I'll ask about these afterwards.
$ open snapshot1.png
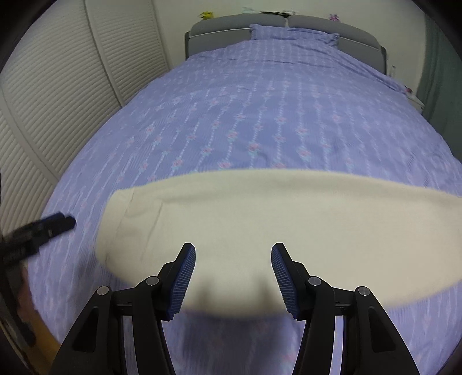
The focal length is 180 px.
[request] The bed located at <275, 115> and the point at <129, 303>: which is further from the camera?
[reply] bed located at <275, 115>
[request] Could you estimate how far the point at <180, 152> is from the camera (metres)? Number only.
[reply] 0.369
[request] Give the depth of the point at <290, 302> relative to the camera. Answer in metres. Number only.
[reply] 0.076
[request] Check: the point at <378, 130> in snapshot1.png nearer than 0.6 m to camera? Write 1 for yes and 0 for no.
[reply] 1
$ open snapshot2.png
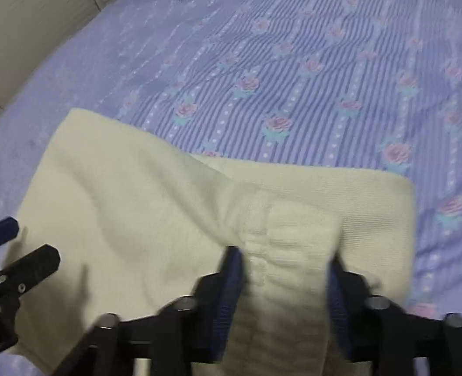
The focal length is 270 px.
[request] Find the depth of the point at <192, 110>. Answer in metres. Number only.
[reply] 0.262
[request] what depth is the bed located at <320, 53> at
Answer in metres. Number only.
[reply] 0.254
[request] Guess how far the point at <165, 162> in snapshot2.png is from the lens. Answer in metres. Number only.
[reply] 0.172
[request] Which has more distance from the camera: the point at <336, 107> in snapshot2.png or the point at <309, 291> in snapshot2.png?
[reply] point at <336, 107> in snapshot2.png
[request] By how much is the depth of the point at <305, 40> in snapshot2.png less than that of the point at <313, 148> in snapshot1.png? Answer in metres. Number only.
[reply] 0.052
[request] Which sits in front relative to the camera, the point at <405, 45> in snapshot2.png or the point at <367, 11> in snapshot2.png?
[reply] point at <405, 45> in snapshot2.png
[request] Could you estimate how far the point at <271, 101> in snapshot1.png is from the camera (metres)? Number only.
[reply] 0.442
